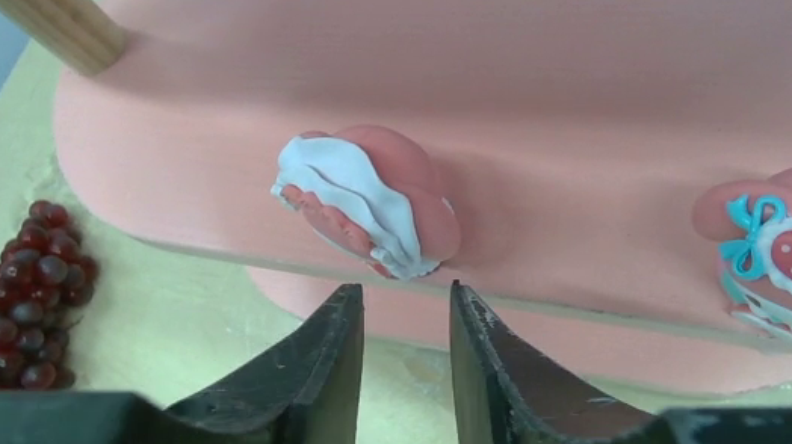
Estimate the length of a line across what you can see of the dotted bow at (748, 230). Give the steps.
Physical span ≈ 1.8 cm
Opposite edges: (734, 272), (760, 198)
Span in the image = √((760 − 734)² + (272 − 198)²) = 78 px
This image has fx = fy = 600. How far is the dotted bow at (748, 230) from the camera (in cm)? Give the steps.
Distance from the camera = focal length × physical span ÷ span in the image = 600 × 1.8 ÷ 78 = 13.8 cm
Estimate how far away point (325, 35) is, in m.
0.249
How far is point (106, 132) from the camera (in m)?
0.261
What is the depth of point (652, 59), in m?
0.208
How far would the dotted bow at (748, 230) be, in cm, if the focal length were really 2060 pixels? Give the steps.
Distance from the camera = focal length × physical span ÷ span in the image = 2060 × 1.8 ÷ 78 = 47.5 cm
